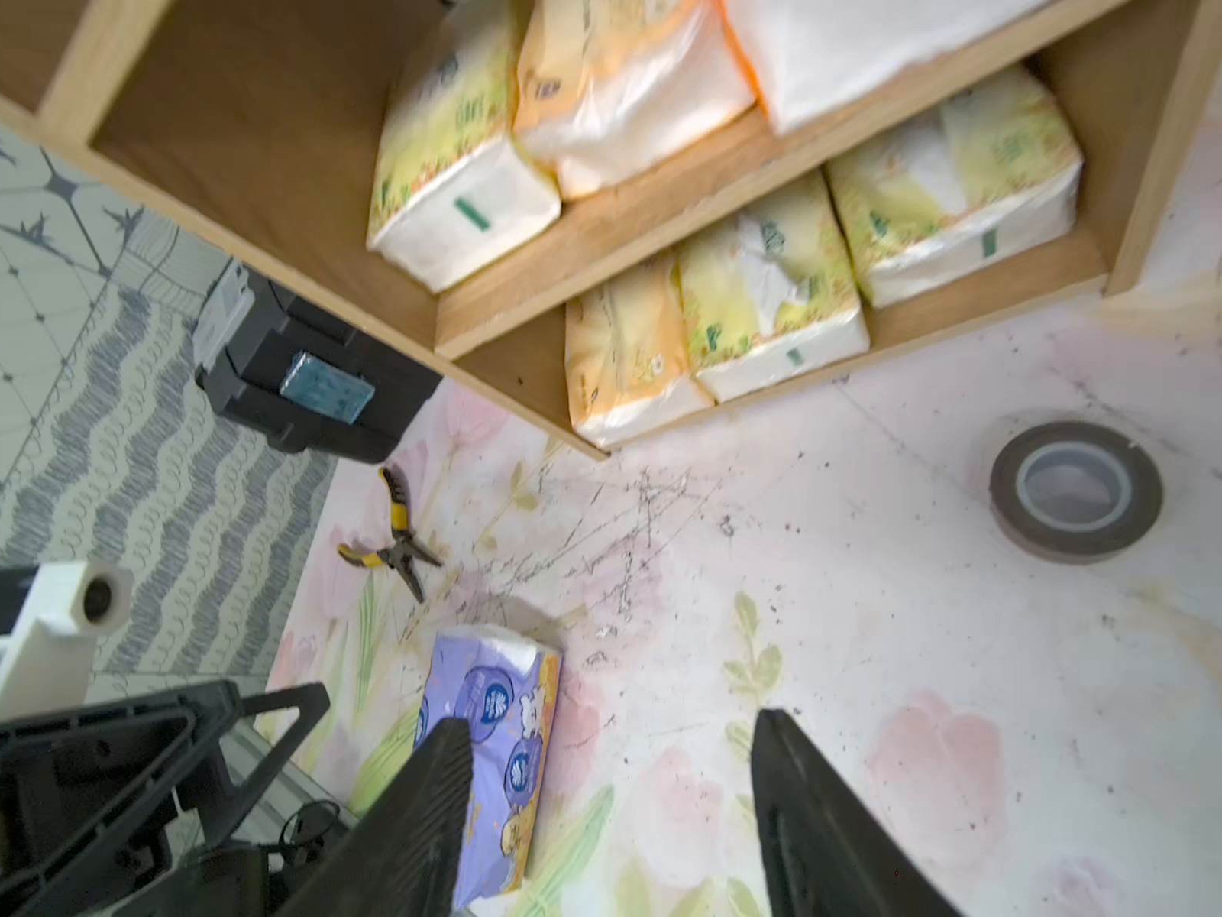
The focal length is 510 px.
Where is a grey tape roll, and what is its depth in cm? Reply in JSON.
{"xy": [1074, 479], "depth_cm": 22.4}
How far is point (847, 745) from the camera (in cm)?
26.3
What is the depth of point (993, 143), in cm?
24.5
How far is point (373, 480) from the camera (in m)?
0.598
